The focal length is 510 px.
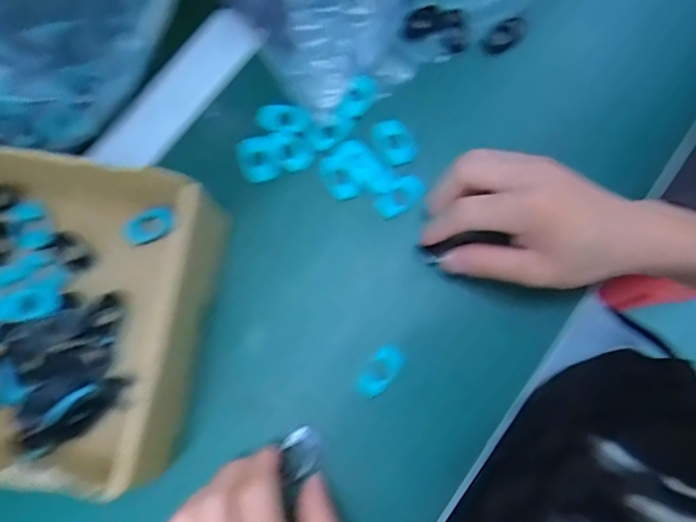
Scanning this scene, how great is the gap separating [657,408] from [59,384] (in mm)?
398

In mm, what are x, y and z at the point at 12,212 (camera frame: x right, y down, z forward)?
(-229, -33, 347)

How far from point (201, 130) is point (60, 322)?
15.9cm

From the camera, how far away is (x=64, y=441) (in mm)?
307

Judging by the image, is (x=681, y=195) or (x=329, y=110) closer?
(x=329, y=110)

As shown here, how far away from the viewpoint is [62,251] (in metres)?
0.340

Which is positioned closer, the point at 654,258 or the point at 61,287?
the point at 654,258

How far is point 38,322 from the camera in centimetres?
32.0

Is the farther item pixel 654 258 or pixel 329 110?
pixel 329 110

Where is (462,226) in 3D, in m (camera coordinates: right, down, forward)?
(0.068, -0.021, 0.303)

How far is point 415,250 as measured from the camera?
0.337 meters

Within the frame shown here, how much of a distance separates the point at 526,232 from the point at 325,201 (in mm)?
135

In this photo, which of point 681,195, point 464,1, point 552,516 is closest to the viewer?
point 552,516

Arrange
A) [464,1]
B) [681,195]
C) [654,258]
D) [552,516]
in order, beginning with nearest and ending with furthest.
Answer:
1. [654,258]
2. [552,516]
3. [464,1]
4. [681,195]

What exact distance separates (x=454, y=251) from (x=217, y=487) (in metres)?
0.193

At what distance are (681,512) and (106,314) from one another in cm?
36.2

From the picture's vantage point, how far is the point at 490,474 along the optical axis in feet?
1.287

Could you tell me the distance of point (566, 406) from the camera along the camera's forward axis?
15.72 inches

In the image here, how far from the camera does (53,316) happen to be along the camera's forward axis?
32.2 centimetres

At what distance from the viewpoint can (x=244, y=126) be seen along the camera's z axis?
0.365 metres

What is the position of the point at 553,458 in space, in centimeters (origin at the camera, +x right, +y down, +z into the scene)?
(15.0, 14.4, 37.0)

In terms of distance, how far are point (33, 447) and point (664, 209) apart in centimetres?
40.5

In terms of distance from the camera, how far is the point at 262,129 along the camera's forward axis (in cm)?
36.6
